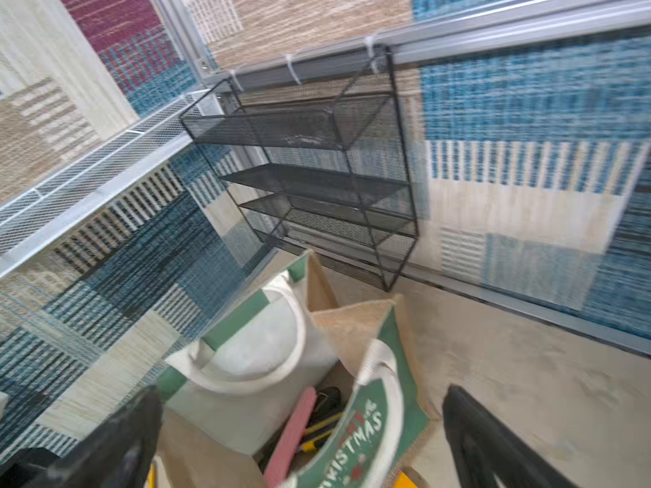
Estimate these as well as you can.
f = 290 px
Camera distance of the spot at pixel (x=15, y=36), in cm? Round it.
Around 36 centimetres
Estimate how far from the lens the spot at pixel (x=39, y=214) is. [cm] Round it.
Around 40 centimetres
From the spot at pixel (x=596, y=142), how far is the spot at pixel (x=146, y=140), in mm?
Around 635 millimetres
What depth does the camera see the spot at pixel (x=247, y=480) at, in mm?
Around 360 millimetres
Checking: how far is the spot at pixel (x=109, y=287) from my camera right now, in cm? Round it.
Around 53 centimetres
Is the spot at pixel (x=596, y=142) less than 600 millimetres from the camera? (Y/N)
Y
